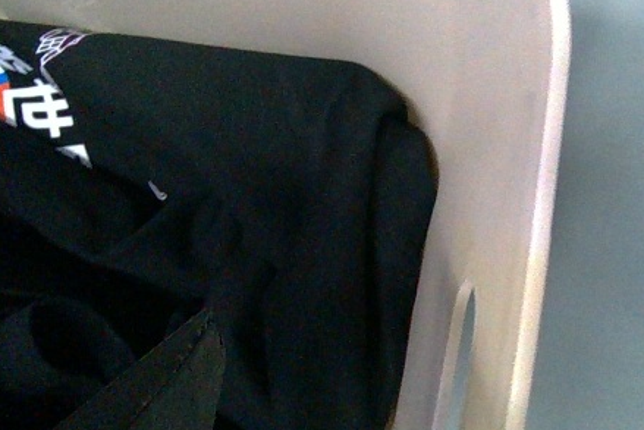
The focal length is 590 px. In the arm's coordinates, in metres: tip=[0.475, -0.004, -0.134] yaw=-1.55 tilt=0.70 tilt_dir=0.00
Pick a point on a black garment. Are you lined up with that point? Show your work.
Black garment: at (255, 188)
Going straight down, the gripper lands at: (413, 307)
Gap right in the picture ≈ -0.061 m
Gap up in the picture ≈ 0.044 m
Picture right, in the arm's axes = (cos(yaw), sin(yaw)) = (cos(-1.55), sin(-1.55)) = (0.021, -1.000)
Picture up, in the arm's axes = (-sin(yaw), cos(yaw)) = (1.000, 0.021)
Move = gap right × picture right + gap up × picture up = -0.061 × (0.021, -1.000) + 0.044 × (1.000, 0.021) = (0.043, 0.062) m
Target = tip + move = (0.475, -0.004) + (0.043, 0.062) = (0.518, 0.058) m
Length of the move = √(0.043² + 0.062²) = 0.075 m
Lined up (within 0.02 m)? 0.075 ≥ 0.02, so no
